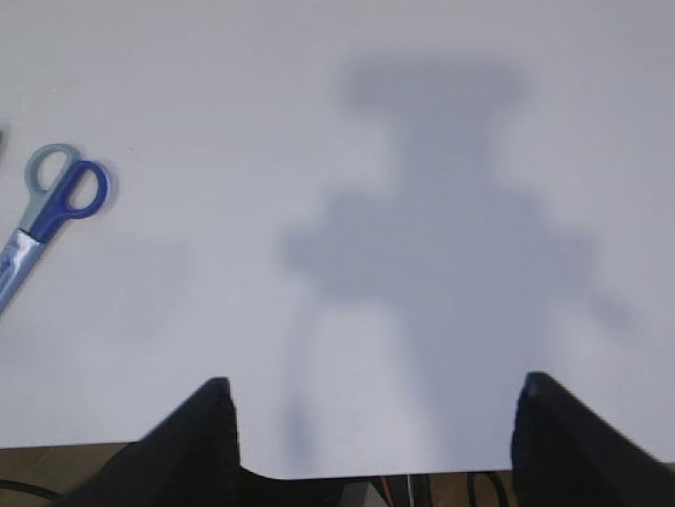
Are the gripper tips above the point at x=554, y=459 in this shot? Yes.
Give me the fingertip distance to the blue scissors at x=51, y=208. The blue scissors at x=51, y=208 is 0.297 meters away.
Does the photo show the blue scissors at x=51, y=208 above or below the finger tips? In the photo, the blue scissors at x=51, y=208 is above the finger tips.
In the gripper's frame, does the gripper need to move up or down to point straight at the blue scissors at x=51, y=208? Shift down.
